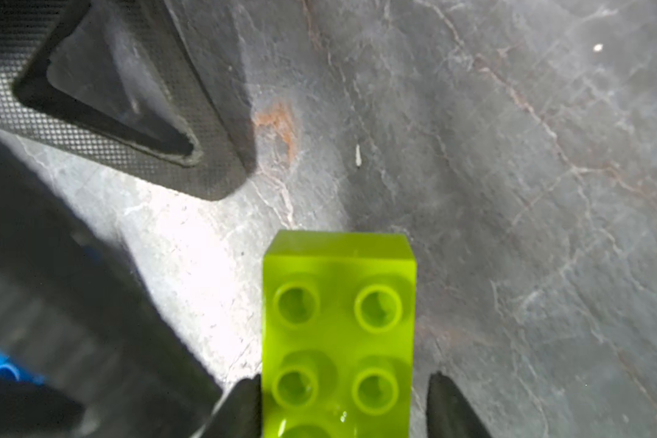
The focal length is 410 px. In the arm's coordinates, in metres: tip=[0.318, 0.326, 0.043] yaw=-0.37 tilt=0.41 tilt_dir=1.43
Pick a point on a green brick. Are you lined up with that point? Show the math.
Green brick: at (338, 280)
Where the gripper would land: (349, 398)
Error right in the image ≈ -0.001 m
Error up in the image ≈ 0.028 m
Image right, in the arm's axes = (cos(yaw), sin(yaw)) = (cos(-0.37), sin(-0.37)) = (0.932, -0.362)
Image up, in the arm's axes = (-sin(yaw), cos(yaw)) = (0.362, 0.932)
Move = error right * image right + error up * image up = -0.001 * (0.932, -0.362) + 0.028 * (0.362, 0.932) = (0.009, 0.026) m
Target = tip + move = (0.318, 0.326) + (0.009, 0.026) = (0.327, 0.352) m
Distance to move = sqrt(0.009^2 + 0.026^2) = 0.028 m
Lined up (within 0.02 m)? 0.028 >= 0.02, so no
